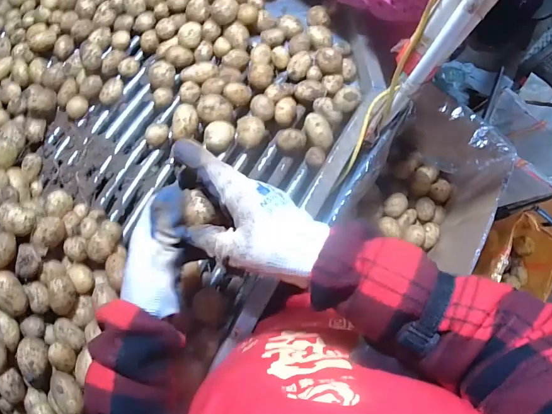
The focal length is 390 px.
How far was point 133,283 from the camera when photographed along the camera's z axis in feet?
1.133

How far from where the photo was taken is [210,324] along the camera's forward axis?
0.532 meters

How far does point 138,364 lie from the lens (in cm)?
31.4

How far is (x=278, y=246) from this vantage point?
0.320 m

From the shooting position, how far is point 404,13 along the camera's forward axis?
1.645 ft

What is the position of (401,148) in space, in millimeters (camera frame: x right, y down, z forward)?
(280, -133, 833)

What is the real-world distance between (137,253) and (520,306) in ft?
1.132

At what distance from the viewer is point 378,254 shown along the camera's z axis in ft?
0.996

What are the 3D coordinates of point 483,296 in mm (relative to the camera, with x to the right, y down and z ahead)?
(169, 76, 282)

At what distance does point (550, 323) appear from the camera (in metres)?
0.248

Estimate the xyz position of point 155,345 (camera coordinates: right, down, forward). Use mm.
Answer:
(-113, 122, 322)

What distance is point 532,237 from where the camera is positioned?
87.5cm

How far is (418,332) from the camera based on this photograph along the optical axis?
0.295m
